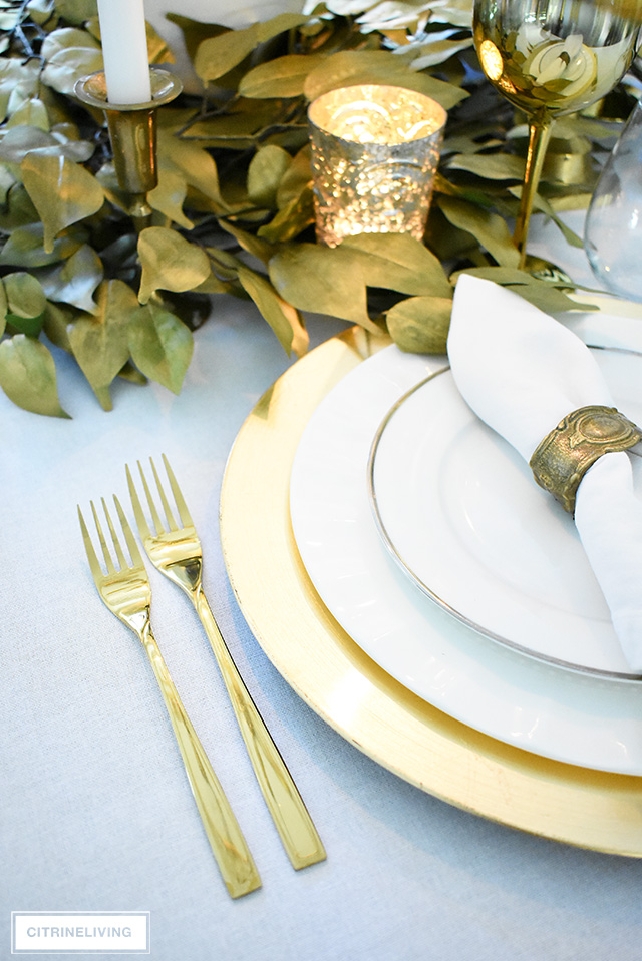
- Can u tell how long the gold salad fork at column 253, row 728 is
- 6.8 in
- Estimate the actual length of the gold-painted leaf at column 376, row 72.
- 3.4 in
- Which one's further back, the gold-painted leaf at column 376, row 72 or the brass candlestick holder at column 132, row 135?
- the gold-painted leaf
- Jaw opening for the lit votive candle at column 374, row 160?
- 2.6 in
